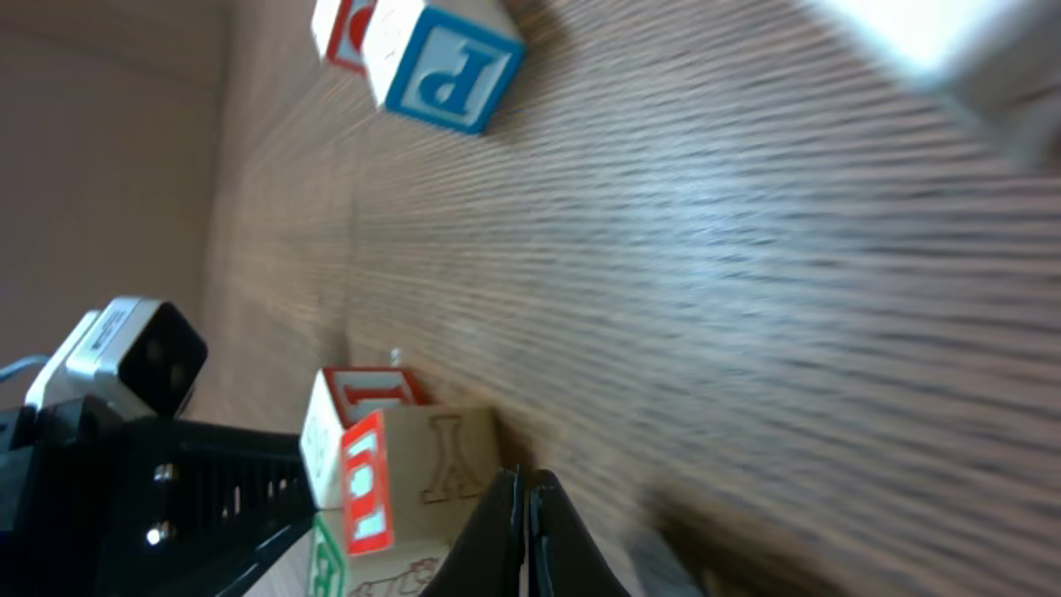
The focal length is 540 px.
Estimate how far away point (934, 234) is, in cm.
6.4
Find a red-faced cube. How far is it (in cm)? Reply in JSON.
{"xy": [421, 463], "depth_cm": 12.1}
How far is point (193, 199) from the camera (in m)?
0.73
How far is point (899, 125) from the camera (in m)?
0.07
